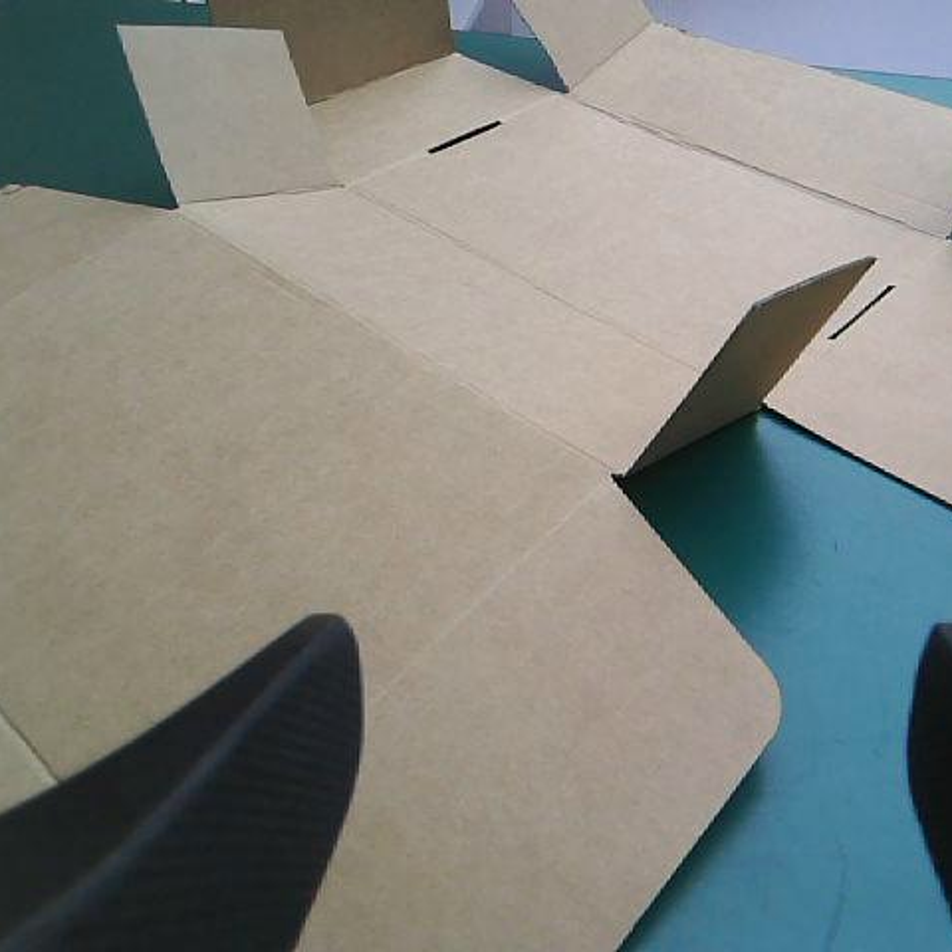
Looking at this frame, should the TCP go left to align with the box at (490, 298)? Yes.
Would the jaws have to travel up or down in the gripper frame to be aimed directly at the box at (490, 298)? Move down.
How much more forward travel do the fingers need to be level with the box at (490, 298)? Around 357 mm forward.
